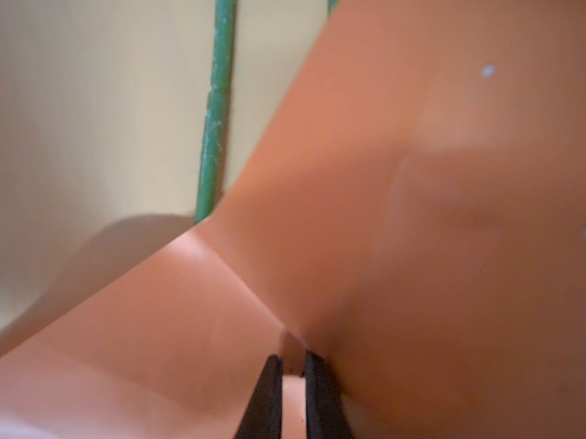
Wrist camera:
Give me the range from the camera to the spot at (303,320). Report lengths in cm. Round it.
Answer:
Looks like 10 cm.
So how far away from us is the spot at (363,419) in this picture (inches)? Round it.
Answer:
It's roughly 4 in from the lens.
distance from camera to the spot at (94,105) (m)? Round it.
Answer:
I'd say 0.10 m.
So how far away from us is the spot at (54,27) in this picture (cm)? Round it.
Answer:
Around 10 cm.
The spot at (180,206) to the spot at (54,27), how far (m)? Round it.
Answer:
That's roughly 0.08 m.
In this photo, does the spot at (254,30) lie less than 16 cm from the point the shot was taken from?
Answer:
Yes
